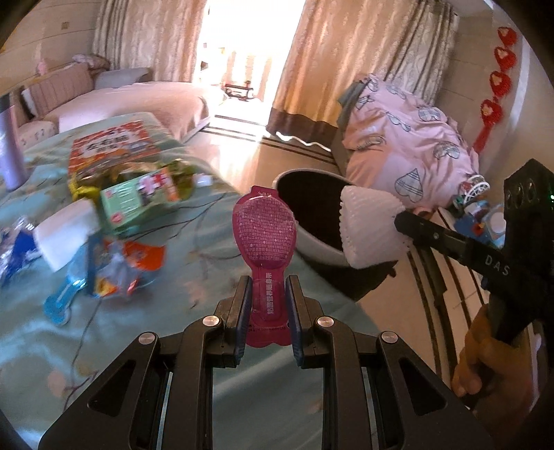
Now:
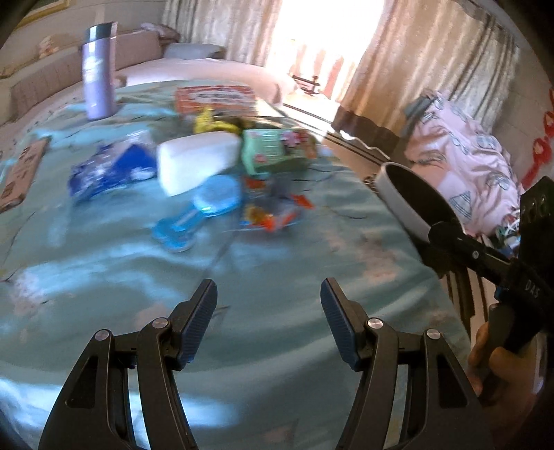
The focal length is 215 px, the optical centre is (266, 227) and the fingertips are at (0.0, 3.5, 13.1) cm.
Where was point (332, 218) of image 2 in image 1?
[199, 265]
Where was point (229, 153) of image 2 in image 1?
[90, 219]
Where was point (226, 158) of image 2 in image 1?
[89, 225]
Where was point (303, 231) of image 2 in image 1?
[162, 288]
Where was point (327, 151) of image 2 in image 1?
[206, 179]
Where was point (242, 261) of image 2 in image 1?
[105, 329]
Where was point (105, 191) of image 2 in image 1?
[16, 273]
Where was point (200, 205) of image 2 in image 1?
[72, 279]
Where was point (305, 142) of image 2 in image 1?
[165, 183]
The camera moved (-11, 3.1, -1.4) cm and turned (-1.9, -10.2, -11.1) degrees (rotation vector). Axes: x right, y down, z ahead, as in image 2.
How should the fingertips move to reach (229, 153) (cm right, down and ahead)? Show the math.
Match in image 1: (90, 219)
Lens distortion: too large to triangulate
Depth by eye ≈ 20.9 cm
Right of the camera ≈ -3.9 cm
Down from the camera ≈ -7.7 cm
Offset = (right, down, depth) − fingertips = (-3.9, -7.7, 20.9) − (0.0, 3.5, 13.1) = (-3.9, -11.2, 7.8) cm
Would closing now pinch that exact spot? no
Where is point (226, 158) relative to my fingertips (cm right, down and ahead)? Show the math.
Match in image 1: (89, 225)
Lens distortion: too large to triangulate
Depth by eye ≈ 21.0 cm
Right of the camera ≈ -4.1 cm
Down from the camera ≈ -7.2 cm
Offset = (right, down, depth) − fingertips = (-4.1, -7.2, 21.0) − (0.0, 3.5, 13.1) = (-4.1, -10.7, 7.9) cm
Would closing now pinch that exact spot? no
